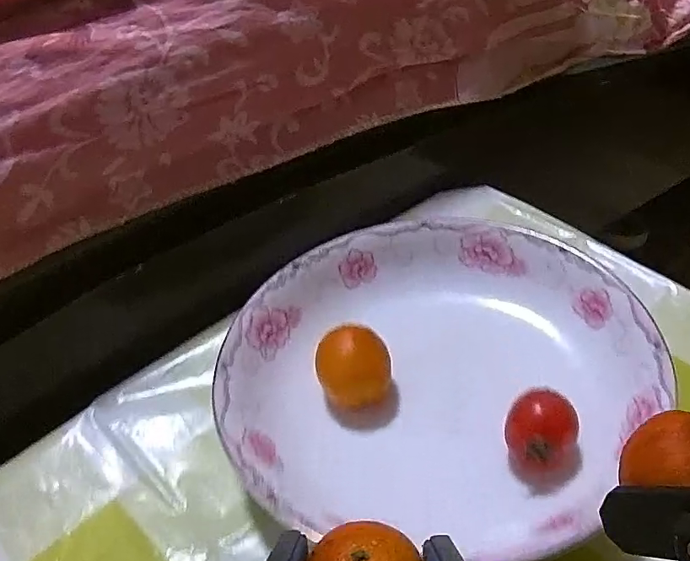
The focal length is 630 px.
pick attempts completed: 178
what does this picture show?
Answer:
a white plate with pink flowers holding a small orange fruit and a small red one, with more orange fruit at the edges of the view near the gripper.
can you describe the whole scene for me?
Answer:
a white plate with a pink flower pattern sits on a shiny pale cover with green patches, and there's a small orange fruit and a small red fruit on it. more orange fruit shows at the bottom and right edges, next to dark gripper parts. behind the plate there's a dark edge and a pinkish-red patterned fabric.
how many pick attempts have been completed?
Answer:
178 pick attempts have been completed.
Is the distance from the camera to the small orange fruit at (353, 365) smaller than the distance from the camera to the larger orange at (678, 450)?
Answer:
No
Tell me the distance between the camera and the surface at (47, 29).
Answer:
Roughly 25.8 cm
